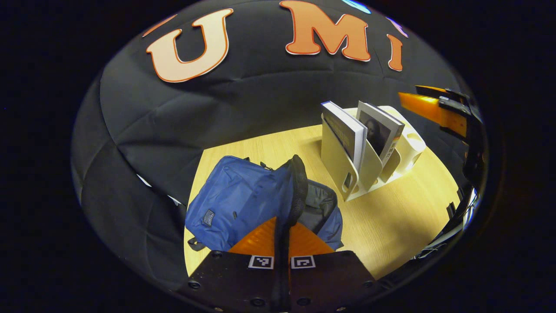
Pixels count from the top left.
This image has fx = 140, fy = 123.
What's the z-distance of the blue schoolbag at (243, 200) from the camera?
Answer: It's about 34.9 cm away.
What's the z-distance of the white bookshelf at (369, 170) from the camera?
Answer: Roughly 34.2 cm from the viewpoint.
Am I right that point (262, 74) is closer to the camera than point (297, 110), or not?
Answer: yep
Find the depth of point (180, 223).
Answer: It's about 59.4 cm away.
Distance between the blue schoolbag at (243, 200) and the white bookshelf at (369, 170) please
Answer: Approximately 37.3 cm.
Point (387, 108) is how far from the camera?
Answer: Close to 42.0 cm.
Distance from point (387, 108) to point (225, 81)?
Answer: The distance is about 65.6 cm.
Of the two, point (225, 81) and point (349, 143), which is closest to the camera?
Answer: Point (349, 143) is nearer.
